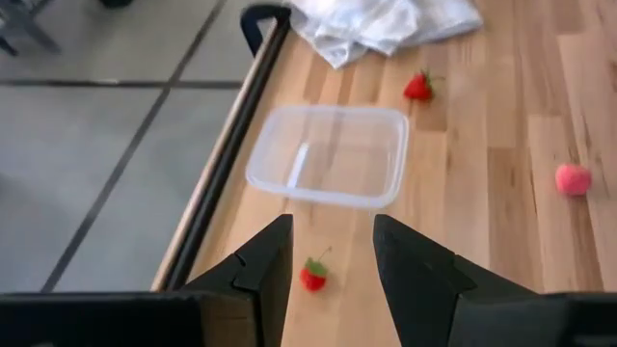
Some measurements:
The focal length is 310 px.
**Question:** As the camera sees it, how much left or right, up or down, and forward or back does the red strawberry at (418, 90) need to travel to get to the small strawberry at (313, 273)?
**Answer:** left 14.1 centimeters, down 21.5 centimeters and back 9.2 centimeters

**Question:** Is the red strawberry at (418, 90) thinner than 7 centimeters across? Yes or no?
**Answer:** yes

